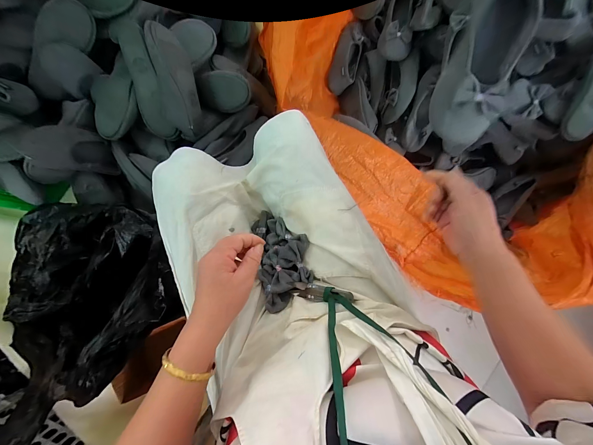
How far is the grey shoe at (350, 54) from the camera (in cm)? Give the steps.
Edges: (361, 23), (333, 94)
Physical span across the line of sight ≈ 24.6 cm
Span in the image = √((361 - 333)² + (94 - 23)²) = 76 px
Focal length ≈ 260 px
Distance from the camera = focal length × physical span / span in the image = 260 × 24.6 / 76 = 84.2 cm
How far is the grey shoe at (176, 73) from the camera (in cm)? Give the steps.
Edges: (160, 24), (190, 140)
Physical span across the line of sight ≈ 28.9 cm
Span in the image = √((190 - 160)² + (140 - 24)²) = 120 px
Distance from the camera = focal length × physical span / span in the image = 260 × 28.9 / 120 = 62.6 cm
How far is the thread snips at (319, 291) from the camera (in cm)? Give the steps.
Edges: (291, 292), (351, 292)
Physical span across the line of sight ≈ 9.1 cm
Span in the image = 351 - 291 = 60 px
Distance from the camera = focal length × physical span / span in the image = 260 × 9.1 / 60 = 39.4 cm
